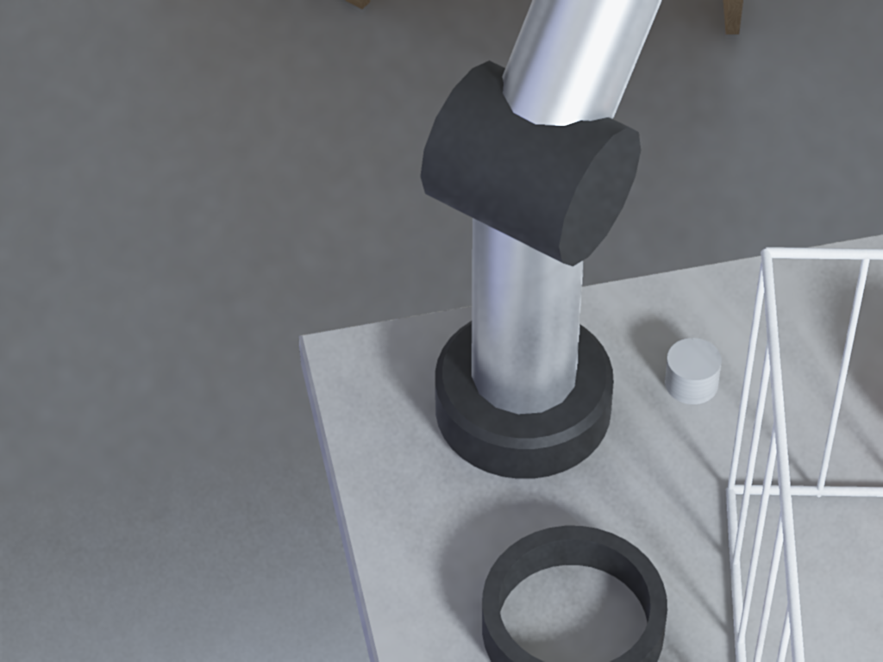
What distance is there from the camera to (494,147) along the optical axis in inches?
44.34

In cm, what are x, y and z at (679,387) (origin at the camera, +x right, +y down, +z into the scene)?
(12.9, 3.1, 130.7)

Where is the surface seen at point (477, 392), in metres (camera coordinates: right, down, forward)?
(0.019, 0.033, 1.277)

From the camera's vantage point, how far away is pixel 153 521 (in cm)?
211.5

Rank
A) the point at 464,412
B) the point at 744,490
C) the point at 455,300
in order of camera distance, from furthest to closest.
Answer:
the point at 455,300, the point at 464,412, the point at 744,490

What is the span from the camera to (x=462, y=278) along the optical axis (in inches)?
90.06

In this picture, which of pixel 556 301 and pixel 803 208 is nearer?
pixel 556 301

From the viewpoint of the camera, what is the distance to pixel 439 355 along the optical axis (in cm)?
129.8

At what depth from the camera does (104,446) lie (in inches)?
85.31

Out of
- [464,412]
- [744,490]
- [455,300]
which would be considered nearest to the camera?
[744,490]

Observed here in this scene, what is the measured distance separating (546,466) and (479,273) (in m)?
0.128

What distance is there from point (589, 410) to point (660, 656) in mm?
137

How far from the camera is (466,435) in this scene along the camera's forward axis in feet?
4.161

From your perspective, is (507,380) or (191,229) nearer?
(507,380)

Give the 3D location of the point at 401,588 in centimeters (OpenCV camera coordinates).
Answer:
(-2.1, 13.3, 124.2)

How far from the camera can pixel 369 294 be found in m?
2.276

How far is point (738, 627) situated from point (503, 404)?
169 mm

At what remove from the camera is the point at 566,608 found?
123.3 cm

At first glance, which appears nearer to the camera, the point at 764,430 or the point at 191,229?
the point at 764,430

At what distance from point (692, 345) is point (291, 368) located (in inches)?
37.38

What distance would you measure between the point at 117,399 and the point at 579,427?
39.59 inches

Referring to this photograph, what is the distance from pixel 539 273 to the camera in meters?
1.180

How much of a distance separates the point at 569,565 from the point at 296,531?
34.69 inches
